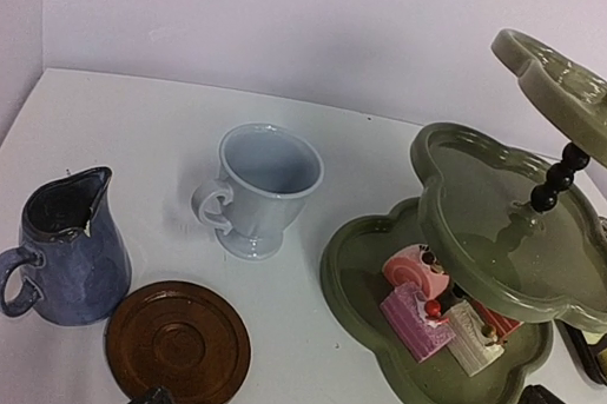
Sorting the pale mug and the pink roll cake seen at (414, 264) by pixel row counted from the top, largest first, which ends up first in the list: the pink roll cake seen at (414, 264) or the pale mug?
The pink roll cake
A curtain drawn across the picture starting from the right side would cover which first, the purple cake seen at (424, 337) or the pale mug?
The purple cake
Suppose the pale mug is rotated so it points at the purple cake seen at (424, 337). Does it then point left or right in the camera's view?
Right
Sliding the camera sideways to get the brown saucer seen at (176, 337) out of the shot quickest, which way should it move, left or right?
Right
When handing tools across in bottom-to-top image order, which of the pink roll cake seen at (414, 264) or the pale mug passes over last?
The pale mug
